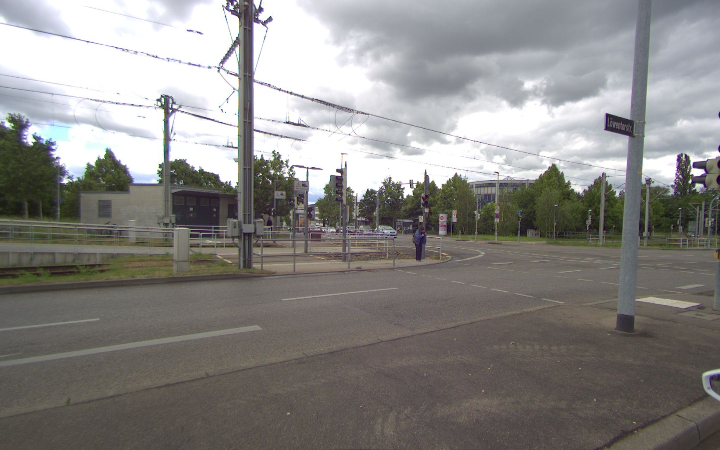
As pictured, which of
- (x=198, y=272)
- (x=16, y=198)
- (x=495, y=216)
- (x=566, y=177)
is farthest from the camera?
(x=566, y=177)

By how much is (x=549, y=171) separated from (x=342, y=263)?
64.4 meters

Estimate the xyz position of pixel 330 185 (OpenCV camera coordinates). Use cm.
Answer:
(-133, -167, 1496)

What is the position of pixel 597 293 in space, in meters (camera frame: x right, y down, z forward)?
(5.37, 1.43, 8.44)

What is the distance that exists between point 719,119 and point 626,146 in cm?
352

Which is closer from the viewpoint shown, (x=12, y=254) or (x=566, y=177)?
(x=12, y=254)

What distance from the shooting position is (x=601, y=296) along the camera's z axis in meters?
7.90

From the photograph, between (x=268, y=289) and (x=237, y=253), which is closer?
(x=268, y=289)

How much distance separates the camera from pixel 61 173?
100ft

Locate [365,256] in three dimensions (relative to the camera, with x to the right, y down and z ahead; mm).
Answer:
(110, 1259, 16933)

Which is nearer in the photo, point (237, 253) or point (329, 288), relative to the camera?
point (329, 288)

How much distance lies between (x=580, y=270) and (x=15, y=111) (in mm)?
34309

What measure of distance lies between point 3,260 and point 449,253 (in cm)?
1798

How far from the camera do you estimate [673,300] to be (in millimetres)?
7417

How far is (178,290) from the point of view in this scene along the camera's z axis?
7.85 metres

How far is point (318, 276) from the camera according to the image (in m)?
10.0

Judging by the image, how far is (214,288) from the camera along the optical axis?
8141 mm

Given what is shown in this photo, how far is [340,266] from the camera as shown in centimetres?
1234

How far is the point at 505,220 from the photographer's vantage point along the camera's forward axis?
54182mm

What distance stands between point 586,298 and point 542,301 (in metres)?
1.14

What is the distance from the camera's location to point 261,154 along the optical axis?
103 ft

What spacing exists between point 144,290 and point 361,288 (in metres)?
4.61

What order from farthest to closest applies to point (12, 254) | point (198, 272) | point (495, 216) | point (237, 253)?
1. point (495, 216)
2. point (12, 254)
3. point (237, 253)
4. point (198, 272)
